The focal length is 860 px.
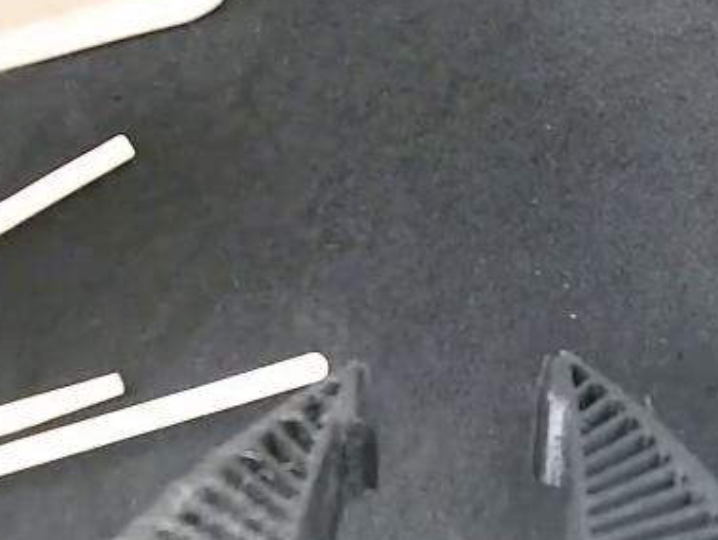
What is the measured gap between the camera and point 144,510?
0.582 feet

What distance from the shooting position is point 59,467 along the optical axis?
0.183 m

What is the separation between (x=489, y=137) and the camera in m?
0.197

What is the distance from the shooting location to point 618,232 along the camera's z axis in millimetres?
184

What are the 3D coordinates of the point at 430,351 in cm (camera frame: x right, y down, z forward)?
(1.5, 1.7, 18.1)

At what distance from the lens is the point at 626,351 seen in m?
0.174

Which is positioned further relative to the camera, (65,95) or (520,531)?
(65,95)

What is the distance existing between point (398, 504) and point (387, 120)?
88 mm

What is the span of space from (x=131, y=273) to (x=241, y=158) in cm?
3.6

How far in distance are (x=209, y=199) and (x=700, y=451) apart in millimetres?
119

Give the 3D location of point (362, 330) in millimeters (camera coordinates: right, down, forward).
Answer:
(1, 13, 184)

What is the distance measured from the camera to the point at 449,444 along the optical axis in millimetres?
173

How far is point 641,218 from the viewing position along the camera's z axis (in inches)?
7.27

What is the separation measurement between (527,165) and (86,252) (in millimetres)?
101

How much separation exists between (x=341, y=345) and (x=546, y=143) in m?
0.066

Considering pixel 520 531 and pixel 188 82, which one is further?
pixel 188 82

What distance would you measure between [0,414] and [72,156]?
61 mm

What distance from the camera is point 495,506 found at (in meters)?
0.168

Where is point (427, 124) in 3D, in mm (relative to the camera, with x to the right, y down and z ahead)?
(16, -34, 201)

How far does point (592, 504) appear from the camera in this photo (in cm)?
11.2
